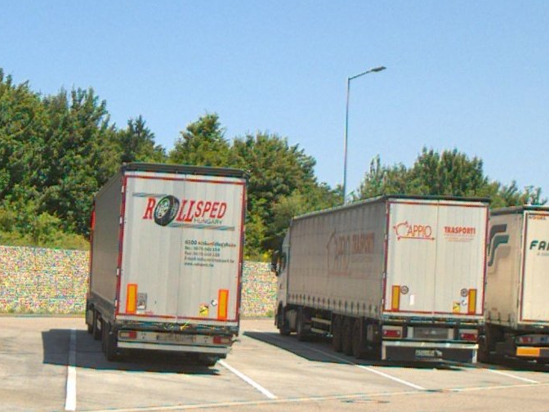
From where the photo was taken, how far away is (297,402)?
21.4m

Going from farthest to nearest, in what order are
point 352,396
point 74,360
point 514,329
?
point 514,329 > point 74,360 > point 352,396

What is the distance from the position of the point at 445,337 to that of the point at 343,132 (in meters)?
38.1

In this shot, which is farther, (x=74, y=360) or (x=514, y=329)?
(x=514, y=329)

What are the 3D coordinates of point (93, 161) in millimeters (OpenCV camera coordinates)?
(-8325, -1988, 60825)

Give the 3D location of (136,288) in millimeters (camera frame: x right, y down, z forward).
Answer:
(-2778, 1588, 26479)

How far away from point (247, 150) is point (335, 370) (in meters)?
44.3

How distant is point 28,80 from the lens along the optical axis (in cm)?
5868

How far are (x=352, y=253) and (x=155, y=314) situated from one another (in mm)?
10692

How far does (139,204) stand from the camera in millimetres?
26517

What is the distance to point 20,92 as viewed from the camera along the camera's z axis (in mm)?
59372

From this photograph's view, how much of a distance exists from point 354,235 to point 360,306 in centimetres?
212

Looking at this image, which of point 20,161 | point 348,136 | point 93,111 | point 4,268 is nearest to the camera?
point 4,268

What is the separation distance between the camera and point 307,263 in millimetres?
42762

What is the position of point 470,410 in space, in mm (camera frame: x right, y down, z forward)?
(2940, 2957, 20344)

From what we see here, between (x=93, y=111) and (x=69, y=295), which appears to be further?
(x=93, y=111)

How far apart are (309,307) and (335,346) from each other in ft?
17.9

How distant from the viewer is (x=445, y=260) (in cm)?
3293

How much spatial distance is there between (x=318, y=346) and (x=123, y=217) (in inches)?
543

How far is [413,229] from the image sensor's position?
108ft

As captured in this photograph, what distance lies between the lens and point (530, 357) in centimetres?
3427

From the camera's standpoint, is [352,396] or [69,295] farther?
[69,295]

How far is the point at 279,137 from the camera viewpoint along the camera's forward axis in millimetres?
76256
